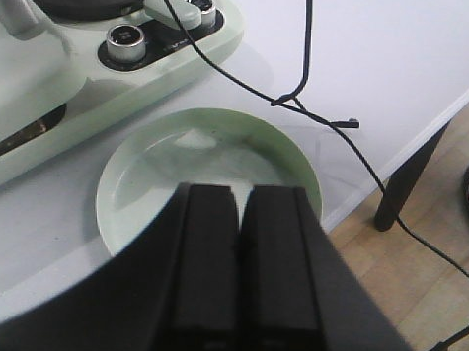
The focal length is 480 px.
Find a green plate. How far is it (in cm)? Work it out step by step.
Pixel: (227, 147)
Edges: (98, 191), (303, 154)
Size in pixels = √((303 - 98)² + (191 - 154)²) = 208 px
Actual size ≈ 17.9 cm
Depth = focal length · actual size / size in pixels = 480 · 17.9 / 208 = 41.3 cm
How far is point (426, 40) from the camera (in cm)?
59.4
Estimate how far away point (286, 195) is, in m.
0.10
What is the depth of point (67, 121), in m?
0.39
